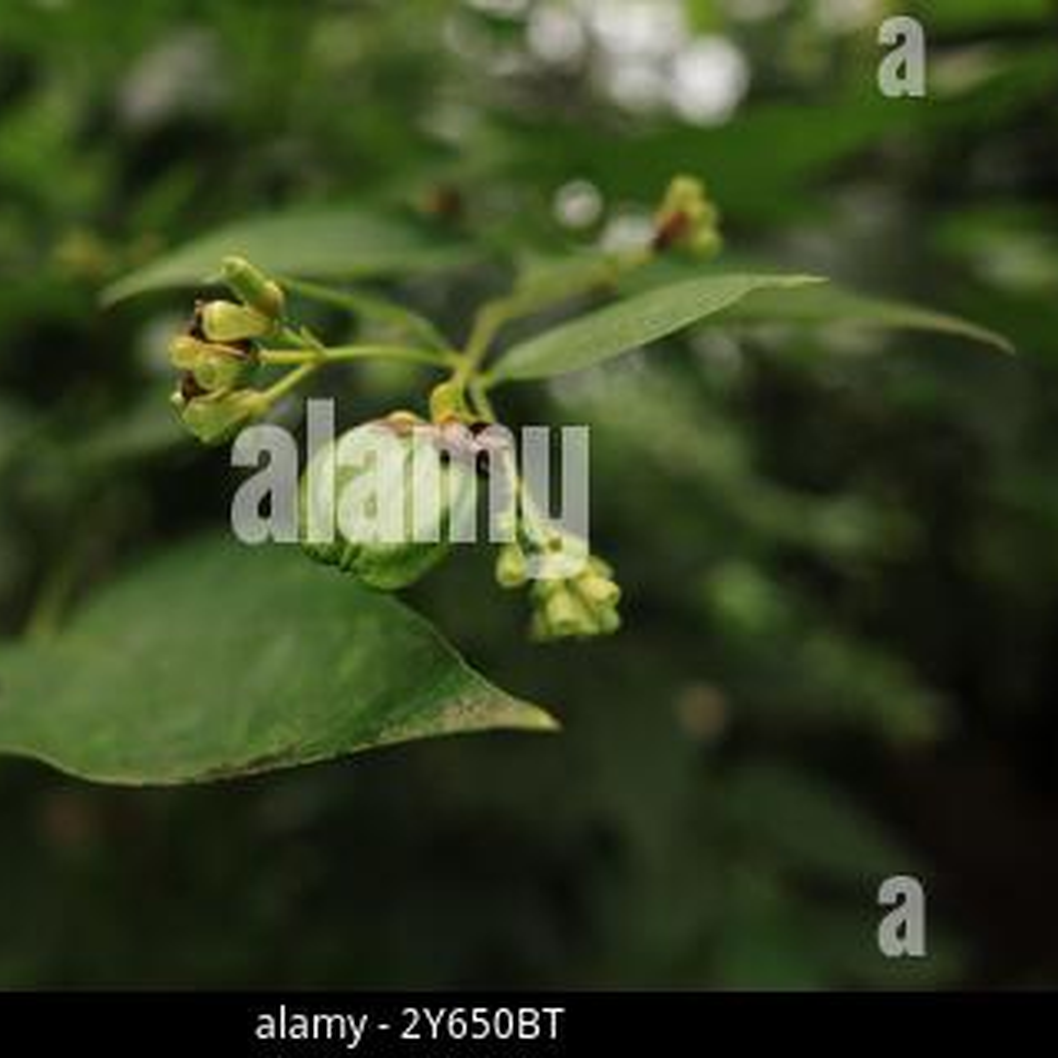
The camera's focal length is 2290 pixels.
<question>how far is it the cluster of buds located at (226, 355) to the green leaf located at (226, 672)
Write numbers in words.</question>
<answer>four centimetres</answer>
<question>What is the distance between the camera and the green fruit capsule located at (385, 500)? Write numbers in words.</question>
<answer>twenty-one centimetres</answer>
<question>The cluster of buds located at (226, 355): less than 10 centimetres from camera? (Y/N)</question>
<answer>N</answer>
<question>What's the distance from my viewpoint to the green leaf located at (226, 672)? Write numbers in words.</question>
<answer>twenty-four centimetres</answer>
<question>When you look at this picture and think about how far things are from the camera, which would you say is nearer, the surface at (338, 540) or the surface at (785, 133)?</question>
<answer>the surface at (338, 540)</answer>
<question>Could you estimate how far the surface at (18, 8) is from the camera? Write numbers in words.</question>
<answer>thirty-four centimetres</answer>
